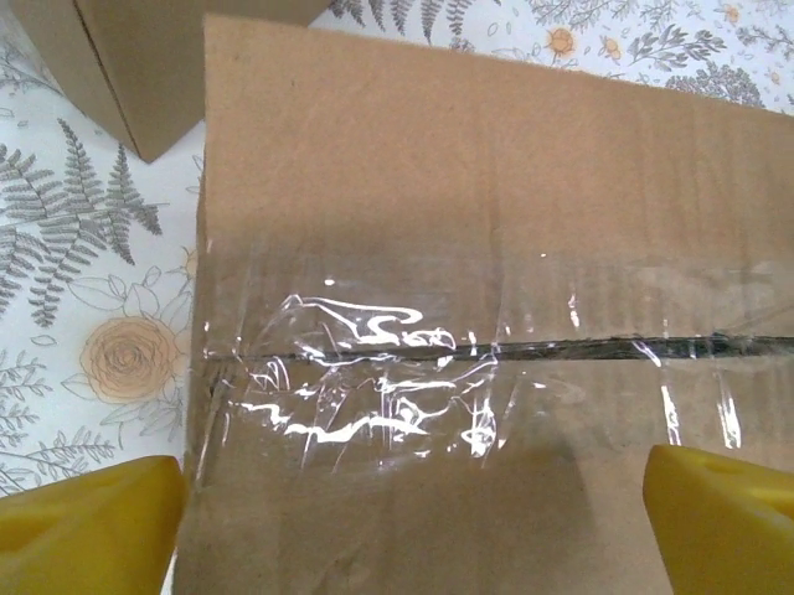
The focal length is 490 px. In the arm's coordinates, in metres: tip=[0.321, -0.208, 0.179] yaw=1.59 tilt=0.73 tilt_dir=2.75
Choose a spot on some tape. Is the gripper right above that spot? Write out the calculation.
Tape: pixel (372, 384)
Spot straight below the gripper: (410, 475)
Offset right in the picture ≈ -0.008 m
Offset up in the picture ≈ 0.017 m
Picture right, in the arm's axes = (cos(yaw), sin(yaw)) = (cos(1.59), sin(1.59)) = (-0.019, 1.000)
Picture up, in the arm's axes = (-sin(yaw), cos(yaw)) = (-1.000, -0.019)
Move = offset right × picture right + offset up × picture up = -0.008 × (-0.019, 1.000) + 0.017 × (-1.000, -0.019) = (-0.017, -0.008) m
Target = tip + move = (0.321, -0.208) + (-0.017, -0.008) = (0.304, -0.216) m
Distance to move = √((-0.017)² + (-0.008)²) = 0.019 m
Lined up (within 0.02 m)? 0.019 < 0.02, so yes
